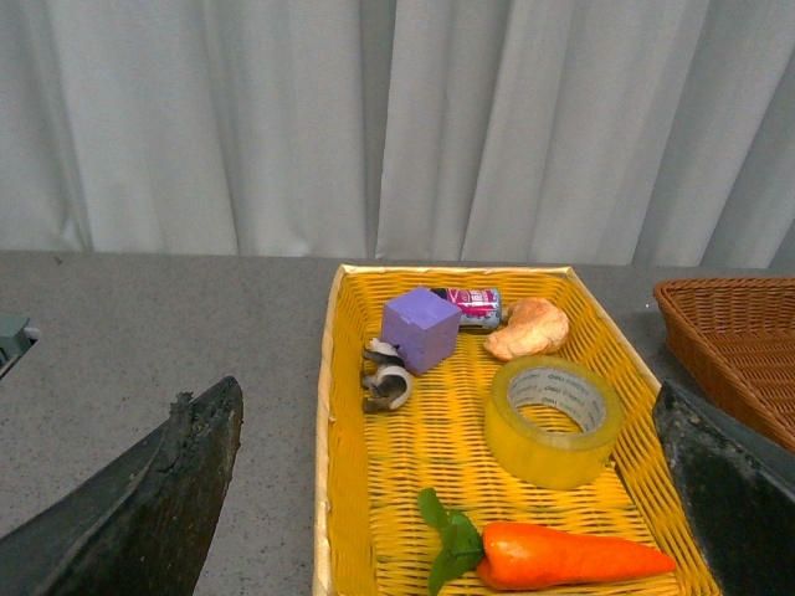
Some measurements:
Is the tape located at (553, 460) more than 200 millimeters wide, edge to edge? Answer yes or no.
No
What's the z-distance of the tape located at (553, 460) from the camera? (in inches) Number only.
15.1
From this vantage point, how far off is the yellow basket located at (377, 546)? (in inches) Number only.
13.6
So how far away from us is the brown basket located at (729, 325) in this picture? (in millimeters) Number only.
597
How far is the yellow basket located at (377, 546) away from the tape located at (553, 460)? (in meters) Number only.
0.149
